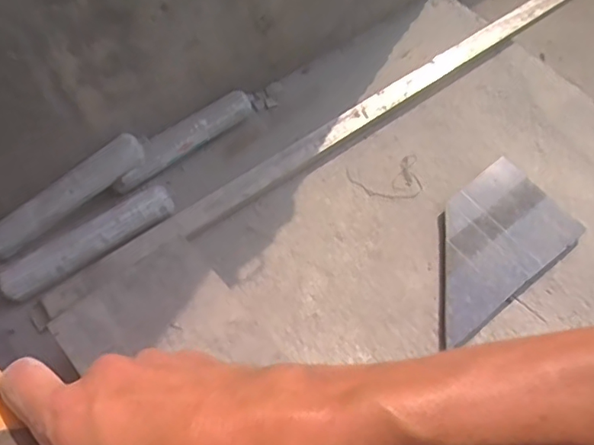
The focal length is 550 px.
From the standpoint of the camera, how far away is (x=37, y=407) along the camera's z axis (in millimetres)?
246

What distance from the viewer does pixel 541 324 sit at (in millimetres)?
794

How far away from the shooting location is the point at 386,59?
3.511ft

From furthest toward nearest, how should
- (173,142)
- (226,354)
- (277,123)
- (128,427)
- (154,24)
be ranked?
1. (277,123)
2. (173,142)
3. (154,24)
4. (226,354)
5. (128,427)

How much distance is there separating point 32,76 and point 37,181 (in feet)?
0.59

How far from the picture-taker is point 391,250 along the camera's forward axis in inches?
33.23

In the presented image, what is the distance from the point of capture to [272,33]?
91.1 centimetres

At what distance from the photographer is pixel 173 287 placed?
682mm

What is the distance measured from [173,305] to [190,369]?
433mm

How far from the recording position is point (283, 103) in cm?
99.0

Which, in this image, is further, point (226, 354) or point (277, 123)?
point (277, 123)

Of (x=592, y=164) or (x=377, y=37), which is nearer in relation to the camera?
(x=592, y=164)

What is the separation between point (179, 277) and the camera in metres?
0.69

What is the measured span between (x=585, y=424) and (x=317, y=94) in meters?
0.86

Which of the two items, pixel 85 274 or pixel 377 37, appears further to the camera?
pixel 377 37

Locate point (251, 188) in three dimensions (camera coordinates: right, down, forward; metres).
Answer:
(-0.072, -0.053, 0.862)

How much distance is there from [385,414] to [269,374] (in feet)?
0.18

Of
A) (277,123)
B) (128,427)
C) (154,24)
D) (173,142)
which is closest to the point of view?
(128,427)

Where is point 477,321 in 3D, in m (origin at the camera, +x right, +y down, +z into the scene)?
(0.256, 0.141, 0.776)

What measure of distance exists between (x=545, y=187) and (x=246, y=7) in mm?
560

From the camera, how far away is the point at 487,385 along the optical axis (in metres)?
0.23

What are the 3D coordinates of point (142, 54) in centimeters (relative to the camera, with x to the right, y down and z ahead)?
(-21.4, -23.3, 75.9)

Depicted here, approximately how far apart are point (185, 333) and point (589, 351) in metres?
0.50
